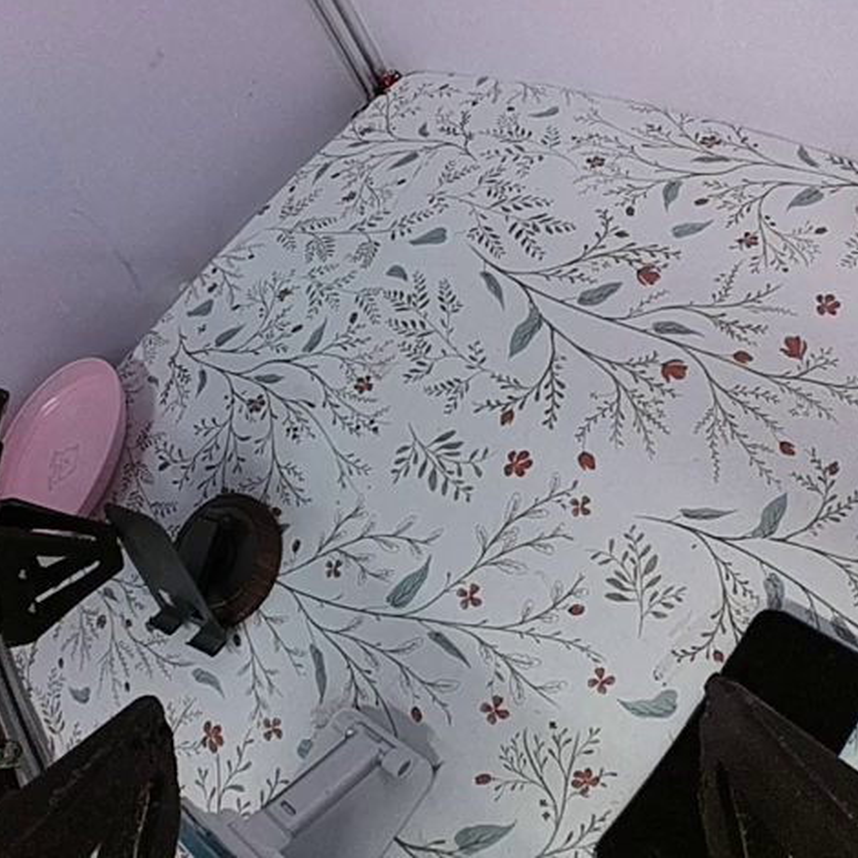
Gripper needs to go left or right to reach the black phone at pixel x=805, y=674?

right

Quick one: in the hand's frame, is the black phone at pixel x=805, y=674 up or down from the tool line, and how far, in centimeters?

down 11.4 centimeters

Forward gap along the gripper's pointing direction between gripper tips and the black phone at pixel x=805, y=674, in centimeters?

9.3 centimeters

